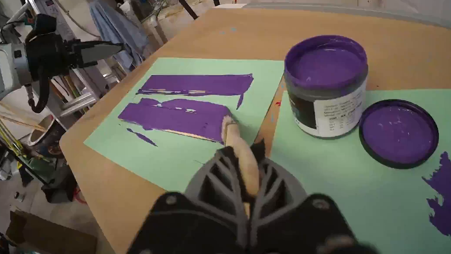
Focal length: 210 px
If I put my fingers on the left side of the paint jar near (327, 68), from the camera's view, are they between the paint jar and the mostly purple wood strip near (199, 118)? yes
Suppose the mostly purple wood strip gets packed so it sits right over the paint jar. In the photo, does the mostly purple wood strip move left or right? right
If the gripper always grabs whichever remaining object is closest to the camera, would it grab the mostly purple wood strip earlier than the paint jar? no
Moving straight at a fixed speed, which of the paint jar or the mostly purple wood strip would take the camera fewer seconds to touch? the paint jar
